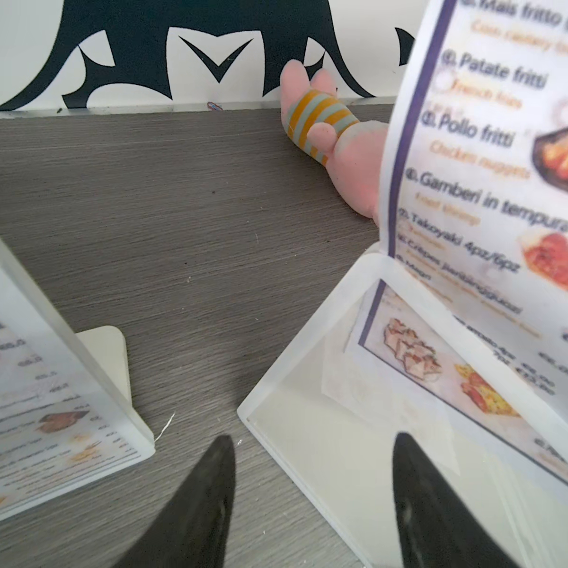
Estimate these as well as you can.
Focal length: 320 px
[request] Find: distance between gripper tips and the pink plush toy at 332,133.
[reply] Around 0.311 m.
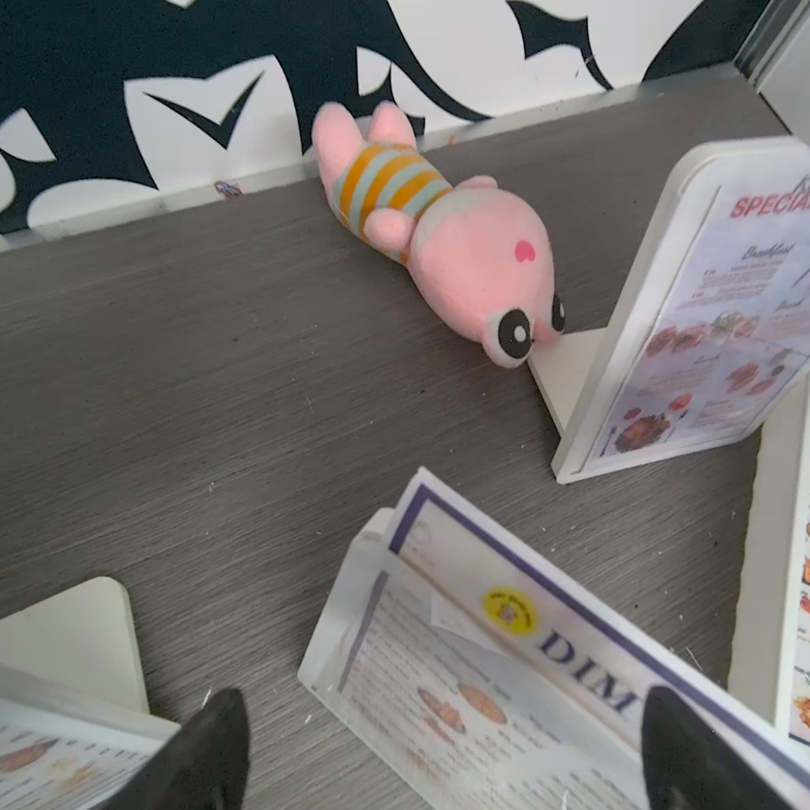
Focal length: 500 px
[request] Find: distance between gripper tips and the DIM SUM sheet at 513,617.
[reply] Around 0.032 m.
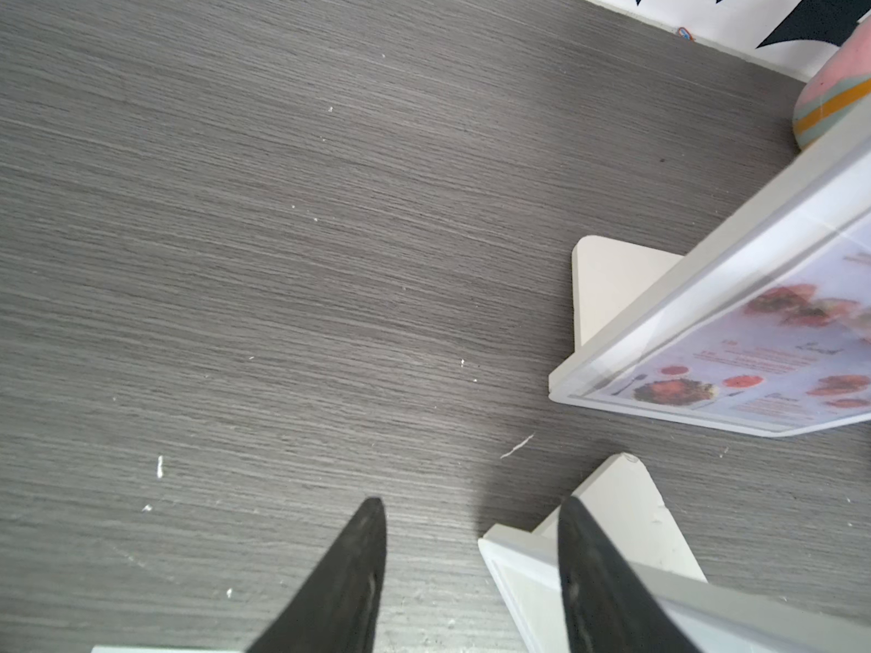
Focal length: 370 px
[request] Find: distance between gripper tips and the filled menu holder at 783,348.
[reply] Around 0.135 m.
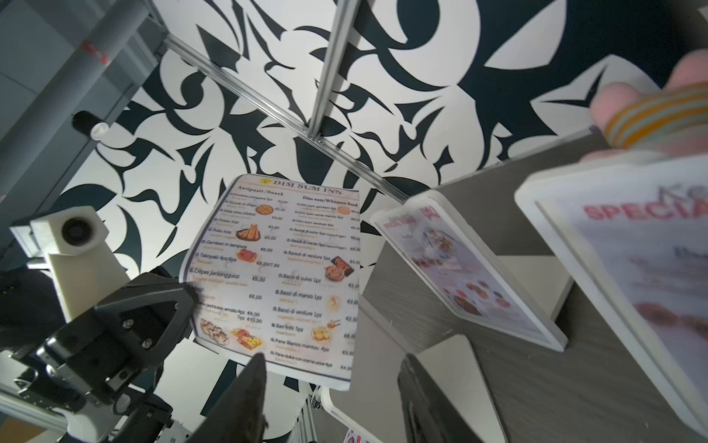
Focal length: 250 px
[request] Find: distance between gripper tips and the DIM SUM INN menu.
[reply] Around 0.114 m.
